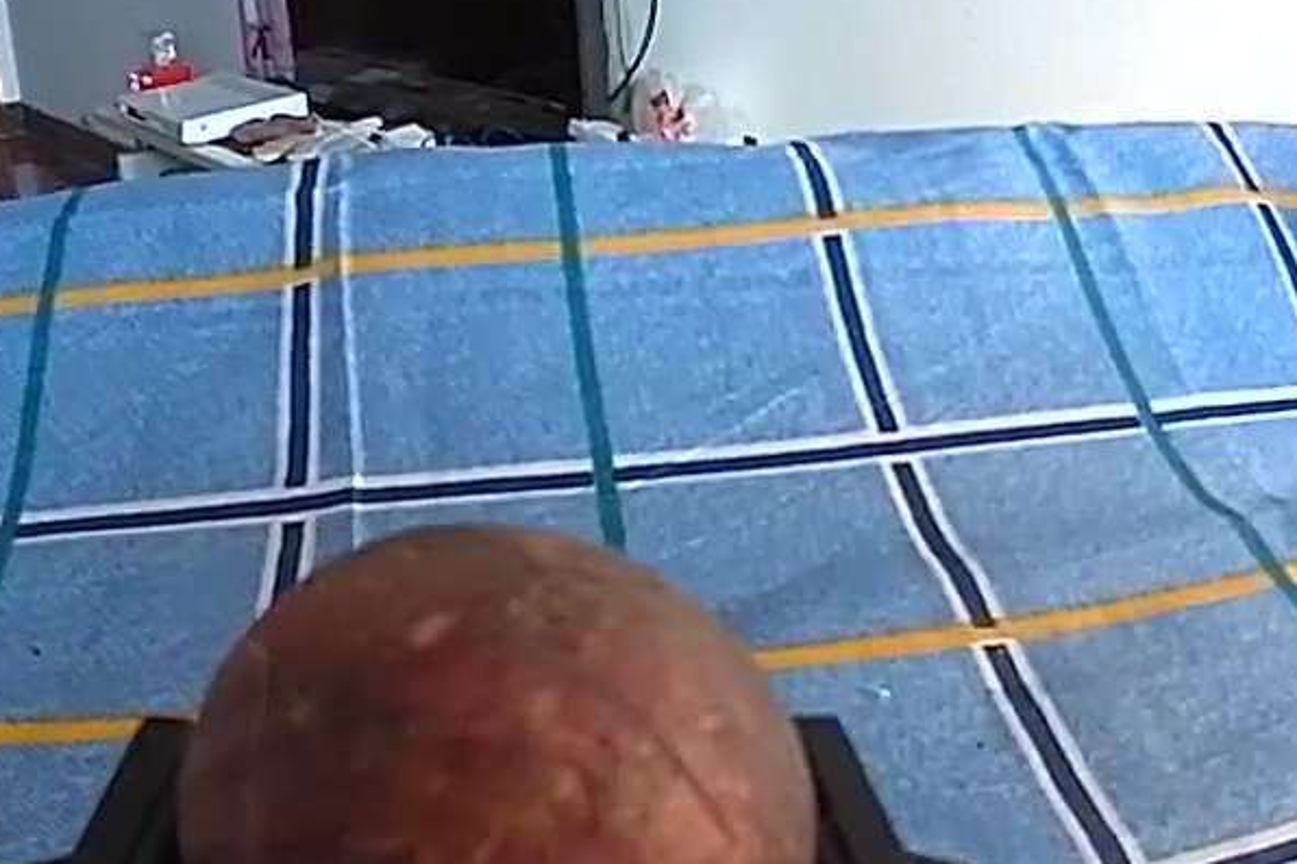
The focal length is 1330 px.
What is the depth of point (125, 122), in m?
2.288
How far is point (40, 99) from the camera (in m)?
4.081
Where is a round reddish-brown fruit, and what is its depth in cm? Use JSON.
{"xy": [495, 862], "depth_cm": 8.0}
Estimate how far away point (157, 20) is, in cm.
310.1
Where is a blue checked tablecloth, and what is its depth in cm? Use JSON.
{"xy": [484, 362], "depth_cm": 36.2}
